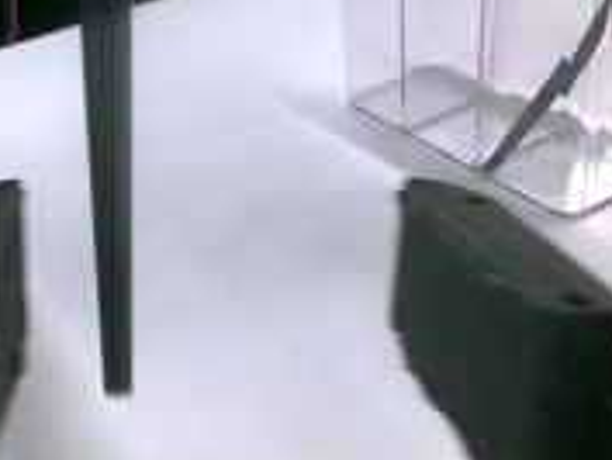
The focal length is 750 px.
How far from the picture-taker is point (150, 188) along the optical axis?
1.051 ft

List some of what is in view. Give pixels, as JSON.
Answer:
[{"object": "clear organizer", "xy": [523, 19]}]

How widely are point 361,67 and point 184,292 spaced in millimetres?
137

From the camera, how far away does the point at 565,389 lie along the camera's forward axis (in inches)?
3.20

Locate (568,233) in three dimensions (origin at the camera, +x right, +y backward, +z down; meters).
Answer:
(0.086, -0.277, 0.001)

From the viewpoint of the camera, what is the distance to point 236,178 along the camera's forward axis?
0.32 metres

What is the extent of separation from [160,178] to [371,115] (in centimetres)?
9.9

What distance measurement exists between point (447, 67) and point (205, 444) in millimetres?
167

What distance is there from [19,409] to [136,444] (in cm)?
4.2

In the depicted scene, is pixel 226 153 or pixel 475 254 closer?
pixel 475 254

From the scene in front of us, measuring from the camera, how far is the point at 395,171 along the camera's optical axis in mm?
316

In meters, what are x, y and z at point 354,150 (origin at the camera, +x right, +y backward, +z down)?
(0.019, -0.332, -0.034)

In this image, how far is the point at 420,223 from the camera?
0.310ft

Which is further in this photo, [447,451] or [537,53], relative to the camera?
[537,53]

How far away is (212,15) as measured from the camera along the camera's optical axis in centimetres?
47.7

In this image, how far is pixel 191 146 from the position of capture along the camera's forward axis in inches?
13.57

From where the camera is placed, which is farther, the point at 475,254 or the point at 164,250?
the point at 164,250

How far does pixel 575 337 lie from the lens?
0.258 feet
